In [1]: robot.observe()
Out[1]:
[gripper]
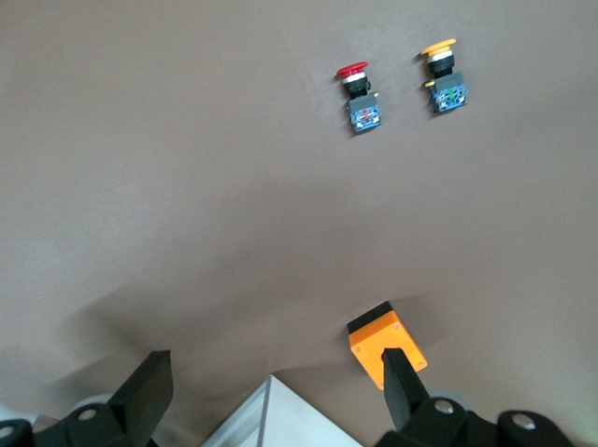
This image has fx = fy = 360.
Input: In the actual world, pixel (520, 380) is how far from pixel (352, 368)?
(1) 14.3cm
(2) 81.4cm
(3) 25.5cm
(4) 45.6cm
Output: 3
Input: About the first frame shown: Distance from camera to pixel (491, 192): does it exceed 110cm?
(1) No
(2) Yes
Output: 1
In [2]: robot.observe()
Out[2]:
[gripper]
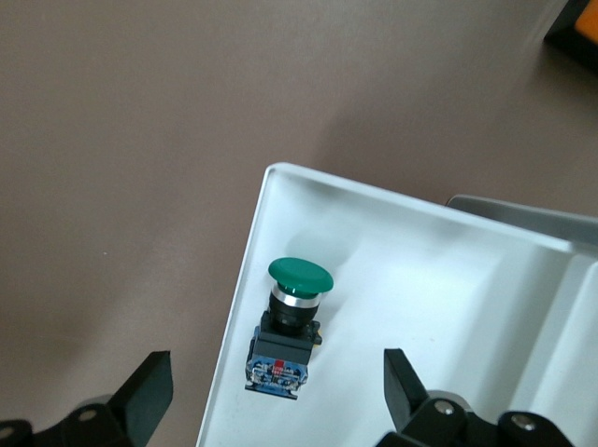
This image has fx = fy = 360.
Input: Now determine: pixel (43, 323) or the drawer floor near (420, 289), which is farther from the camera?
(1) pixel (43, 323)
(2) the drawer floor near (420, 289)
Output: 1
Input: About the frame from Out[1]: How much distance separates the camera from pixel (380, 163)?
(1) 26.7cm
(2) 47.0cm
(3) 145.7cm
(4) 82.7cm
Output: 2
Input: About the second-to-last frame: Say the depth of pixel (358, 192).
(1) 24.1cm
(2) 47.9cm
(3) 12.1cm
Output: 2
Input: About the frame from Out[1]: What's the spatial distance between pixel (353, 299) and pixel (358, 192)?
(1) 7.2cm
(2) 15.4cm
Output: 2
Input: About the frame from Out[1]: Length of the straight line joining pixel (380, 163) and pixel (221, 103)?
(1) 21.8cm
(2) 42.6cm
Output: 1
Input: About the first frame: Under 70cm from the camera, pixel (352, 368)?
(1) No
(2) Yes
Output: 2
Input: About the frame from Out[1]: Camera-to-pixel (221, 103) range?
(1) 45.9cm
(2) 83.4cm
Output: 1
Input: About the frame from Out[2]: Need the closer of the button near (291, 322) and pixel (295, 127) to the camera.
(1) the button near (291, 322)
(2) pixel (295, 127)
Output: 1
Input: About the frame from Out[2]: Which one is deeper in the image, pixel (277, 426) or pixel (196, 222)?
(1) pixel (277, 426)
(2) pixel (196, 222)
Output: 2
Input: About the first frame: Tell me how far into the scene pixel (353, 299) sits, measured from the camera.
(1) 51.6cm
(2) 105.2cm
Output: 1
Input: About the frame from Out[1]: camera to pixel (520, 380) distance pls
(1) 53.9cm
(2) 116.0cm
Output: 1
